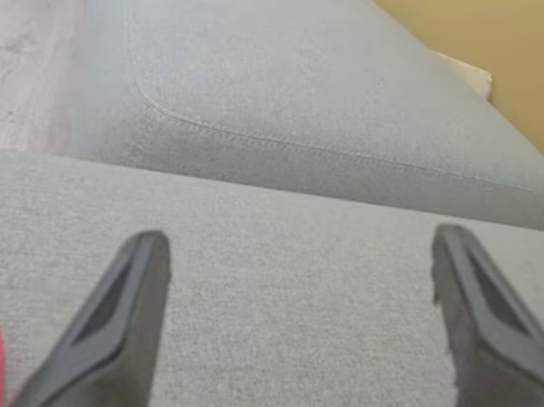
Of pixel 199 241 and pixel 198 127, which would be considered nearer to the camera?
pixel 199 241

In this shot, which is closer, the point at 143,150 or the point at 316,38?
the point at 143,150

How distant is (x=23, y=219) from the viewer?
345 mm

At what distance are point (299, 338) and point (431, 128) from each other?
489 mm

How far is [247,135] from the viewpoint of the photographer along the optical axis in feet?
2.116

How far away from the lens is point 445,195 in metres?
0.716

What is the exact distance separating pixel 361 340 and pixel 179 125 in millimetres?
358

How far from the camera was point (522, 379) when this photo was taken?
0.246 feet

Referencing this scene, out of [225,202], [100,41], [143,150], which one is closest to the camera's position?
[225,202]

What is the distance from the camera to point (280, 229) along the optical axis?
1.356 feet

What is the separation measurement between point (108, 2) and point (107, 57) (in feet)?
0.787

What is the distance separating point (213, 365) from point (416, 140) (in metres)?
0.497

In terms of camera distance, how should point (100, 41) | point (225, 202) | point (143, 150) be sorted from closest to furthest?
point (225, 202) → point (143, 150) → point (100, 41)

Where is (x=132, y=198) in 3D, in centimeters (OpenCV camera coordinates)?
(-8.2, -0.3, 40.0)

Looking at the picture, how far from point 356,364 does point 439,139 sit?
0.478 meters

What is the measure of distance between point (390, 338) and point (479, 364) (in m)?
0.264

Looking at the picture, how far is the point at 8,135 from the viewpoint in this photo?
116.7 cm

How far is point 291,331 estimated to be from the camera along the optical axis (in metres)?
0.320

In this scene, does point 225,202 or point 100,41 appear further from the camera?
point 100,41

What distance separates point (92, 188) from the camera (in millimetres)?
400

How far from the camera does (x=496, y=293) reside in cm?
8.7

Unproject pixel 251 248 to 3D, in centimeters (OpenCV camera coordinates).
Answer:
(-1.1, 2.6, 38.2)

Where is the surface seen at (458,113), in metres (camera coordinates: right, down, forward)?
(0.235, -0.113, 0.826)
